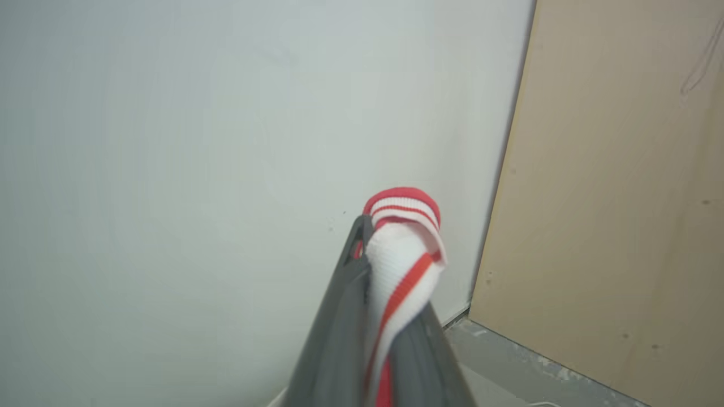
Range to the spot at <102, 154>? 9.9in.
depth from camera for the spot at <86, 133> 9.5in.
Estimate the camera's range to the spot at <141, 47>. 9.8in.
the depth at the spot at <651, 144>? 23.3in.
